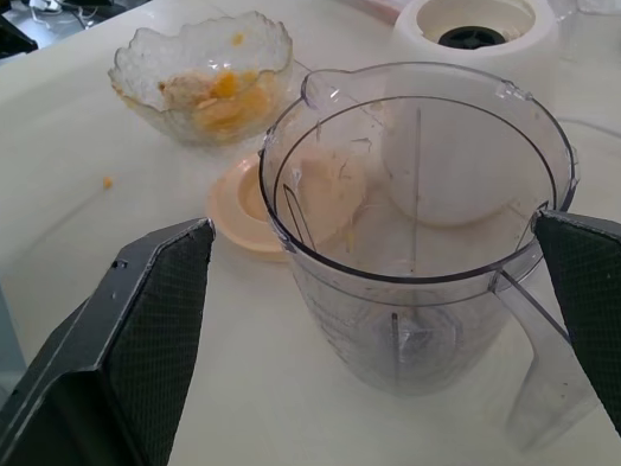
distance from camera to pixel (610, 289) - 0.075 metres
estimated depth of pixel (135, 101) - 0.445 metres
greater camera distance (pixel (506, 61), pixel (613, 311)) - pixel (506, 61)
distance pixel (506, 61) to pixel (111, 278) - 0.285 metres
far object pixel (111, 278) vs pixel (258, 25) - pixel (258, 25)
pixel (563, 1) observed depth - 0.508 metres
